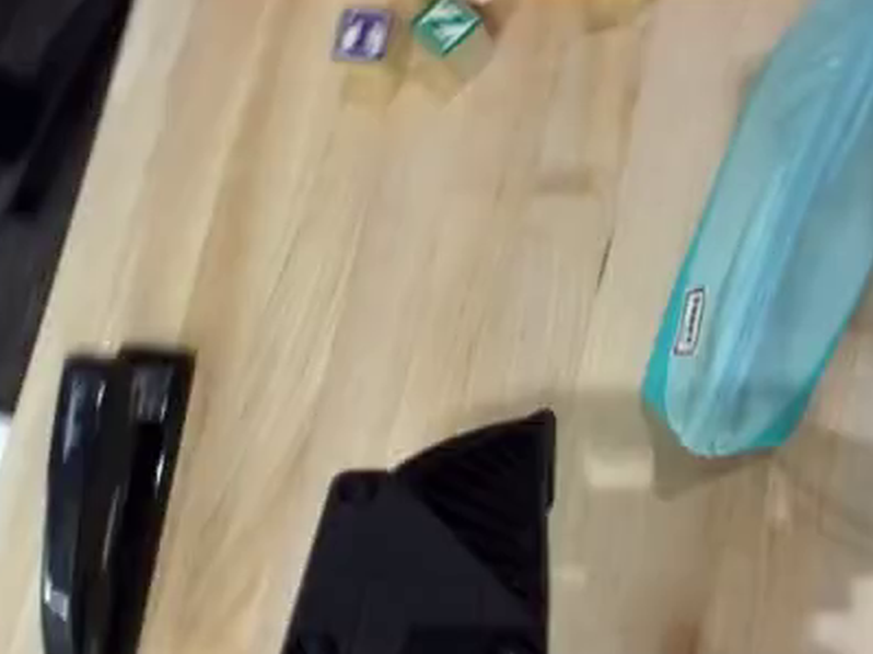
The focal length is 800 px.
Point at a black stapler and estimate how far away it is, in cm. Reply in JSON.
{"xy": [112, 499], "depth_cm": 41.3}
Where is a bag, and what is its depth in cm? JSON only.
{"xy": [793, 232], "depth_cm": 32.1}
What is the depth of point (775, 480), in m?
0.402
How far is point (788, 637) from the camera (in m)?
0.392
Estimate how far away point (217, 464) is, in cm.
44.2
